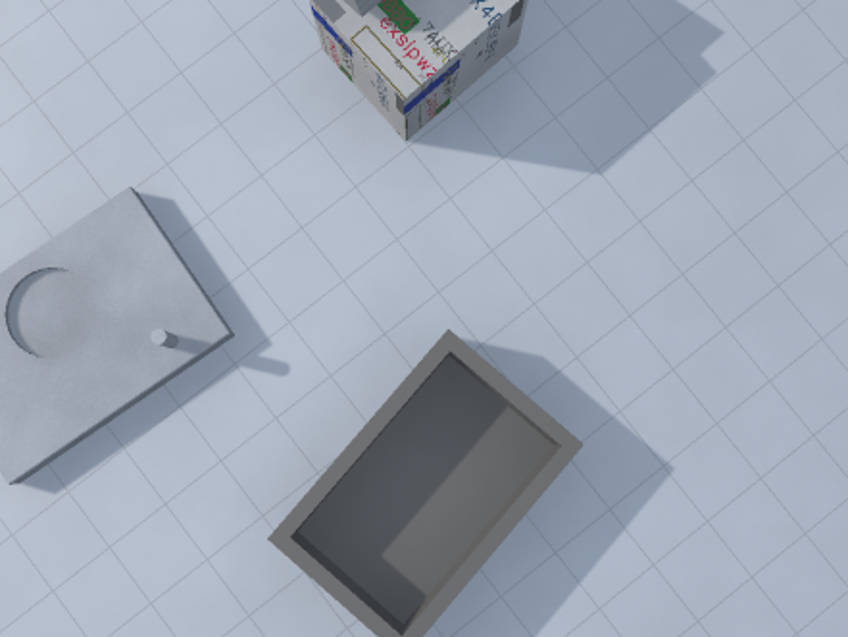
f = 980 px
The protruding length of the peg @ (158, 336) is 1.9 centimeters.
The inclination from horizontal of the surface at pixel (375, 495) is 0 degrees.
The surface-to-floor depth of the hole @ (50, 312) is 0.3 centimeters.
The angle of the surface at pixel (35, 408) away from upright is 90 degrees.
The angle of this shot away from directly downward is 7 degrees.
